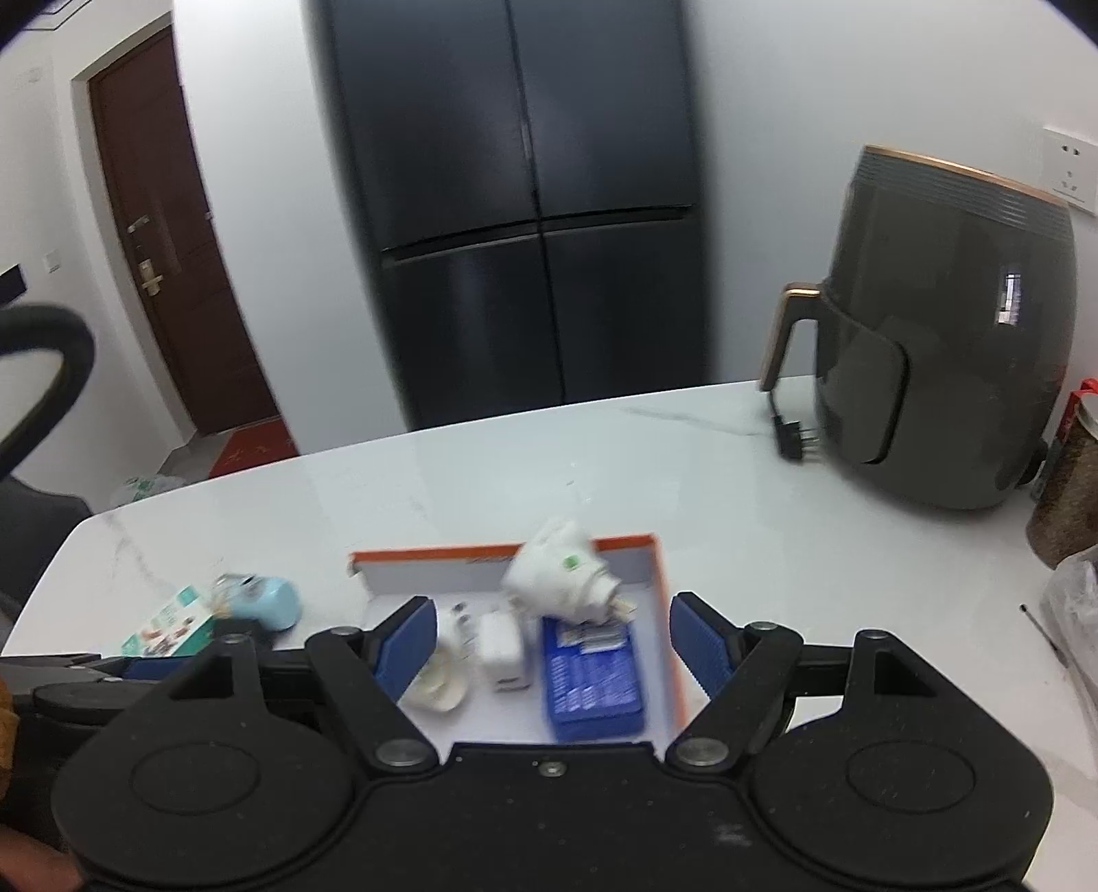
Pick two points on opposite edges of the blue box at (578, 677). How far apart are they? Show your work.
Actual size ≈ 5.5 cm
Edges: (544, 680), (638, 672)
Apparent size = √((638 - 544)² + (680 - 672)²) = 94 px
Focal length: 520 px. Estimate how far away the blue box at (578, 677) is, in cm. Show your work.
Depth = focal length × actual size / apparent size = 520 × 5.5 / 94 = 30.4 cm
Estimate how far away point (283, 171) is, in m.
0.922
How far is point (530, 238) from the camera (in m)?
1.154
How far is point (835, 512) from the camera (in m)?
0.401
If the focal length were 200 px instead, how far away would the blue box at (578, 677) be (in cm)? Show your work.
Depth = focal length × actual size / apparent size = 200 × 5.5 / 94 = 11.7 cm
